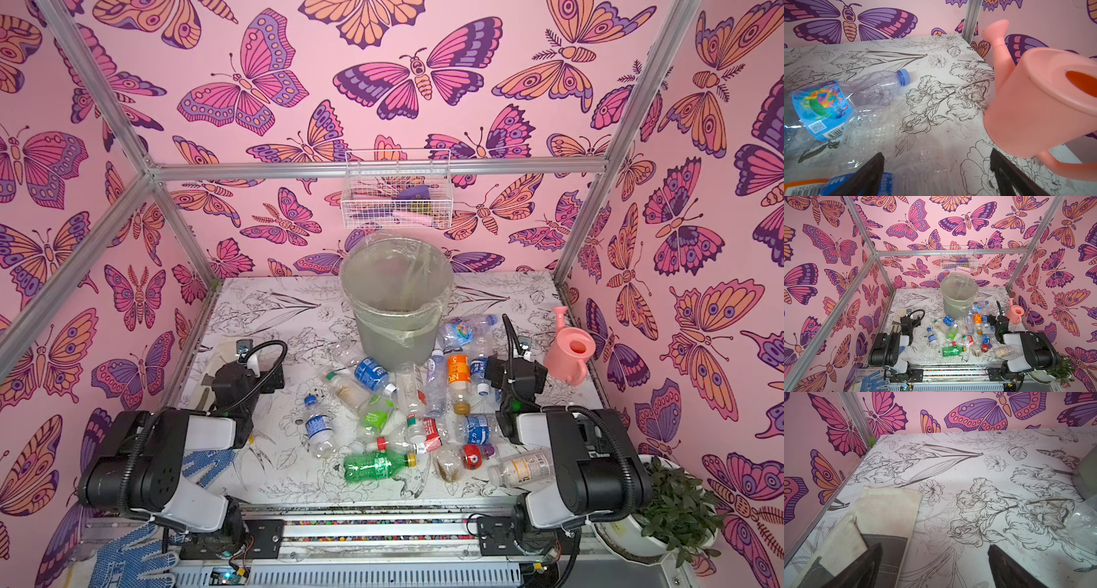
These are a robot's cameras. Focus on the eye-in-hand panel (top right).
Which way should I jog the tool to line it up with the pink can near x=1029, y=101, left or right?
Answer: right
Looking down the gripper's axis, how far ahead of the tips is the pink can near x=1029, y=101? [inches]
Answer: around 1.5 in
